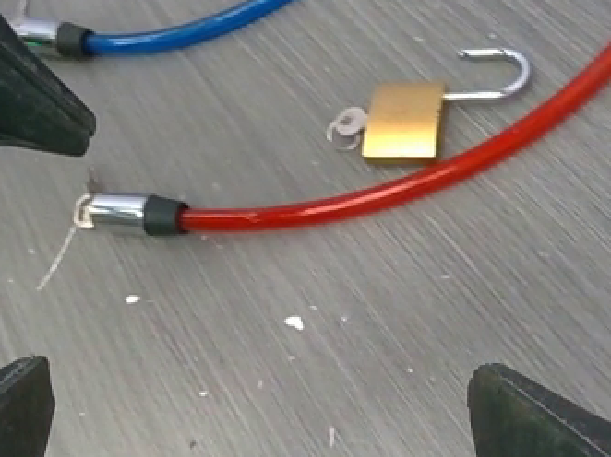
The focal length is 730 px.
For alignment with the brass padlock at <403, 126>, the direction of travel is right.
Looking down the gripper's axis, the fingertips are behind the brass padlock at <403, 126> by 23.4 centimeters.
